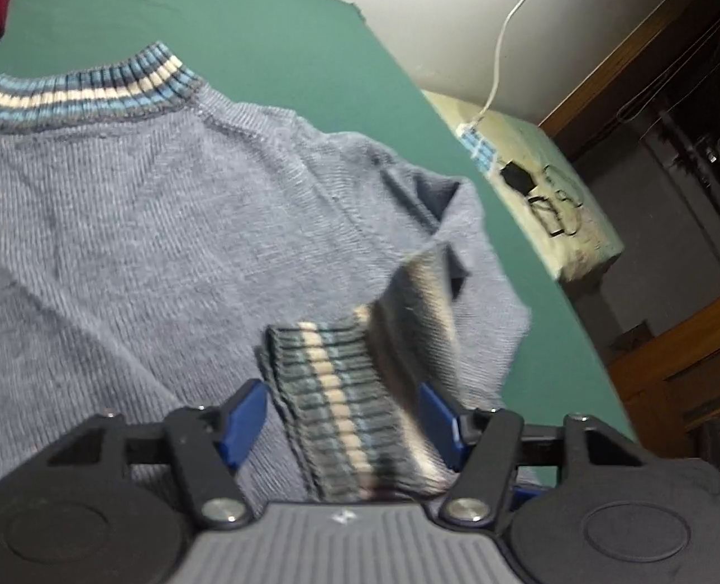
Taking depth into account, the surface at (647,404) and the surface at (508,314) are 1.288 m apart.
Relative to the camera, the surface at (508,314) sits at a depth of 0.263 m.
Seen from the camera, the surface at (647,404) lies at a depth of 1.128 m.
The camera sees the surface at (146,331) at a depth of 0.153 m.
From the lens, the surface at (114,483) is about 0.059 m away.
The straight-line distance between the surface at (146,331) and the surface at (289,179) is 0.134 m.
The camera is separated from the surface at (597,111) by 1.145 m.
